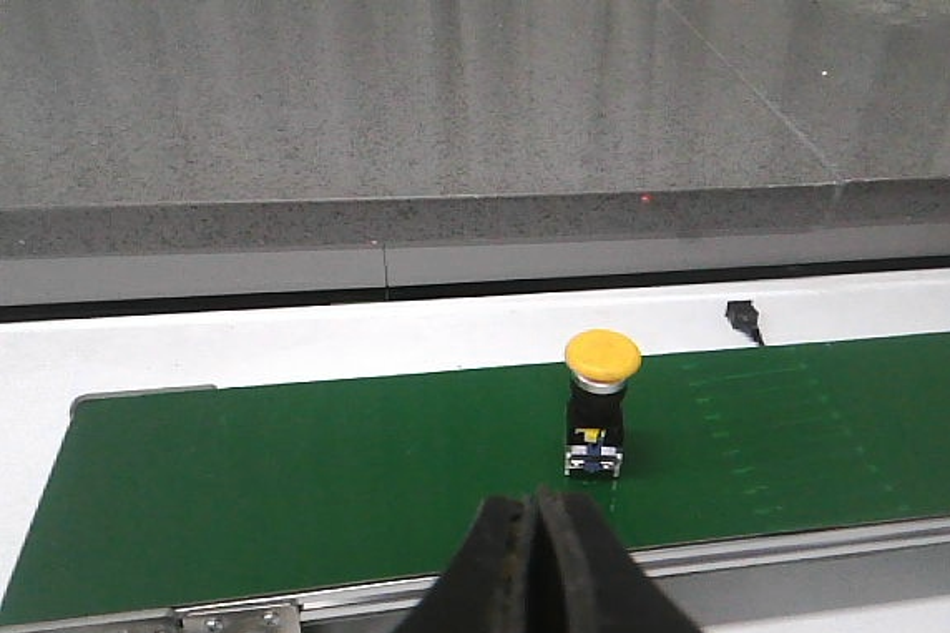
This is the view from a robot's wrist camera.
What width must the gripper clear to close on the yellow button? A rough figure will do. Approx. 0.04 meters.
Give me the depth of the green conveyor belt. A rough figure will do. Approx. 0.42 meters.
